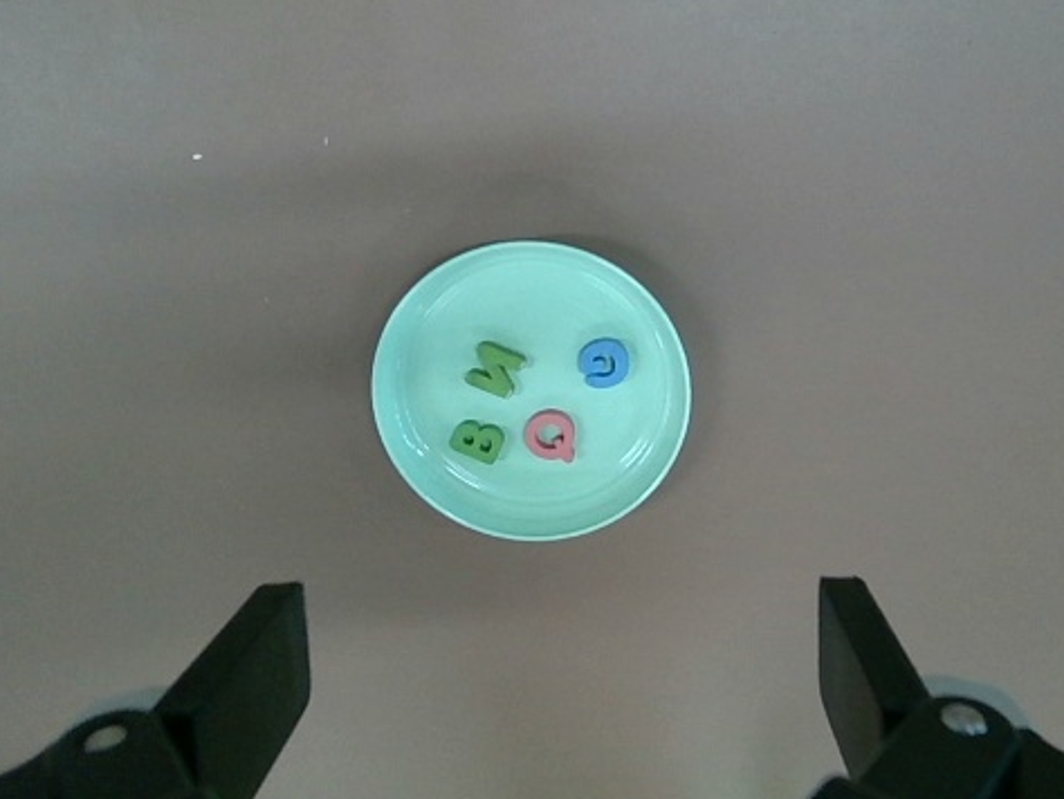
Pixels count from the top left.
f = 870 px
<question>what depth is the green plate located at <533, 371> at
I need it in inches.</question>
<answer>21.9 inches</answer>
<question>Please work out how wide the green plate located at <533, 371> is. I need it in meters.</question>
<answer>0.197 meters</answer>
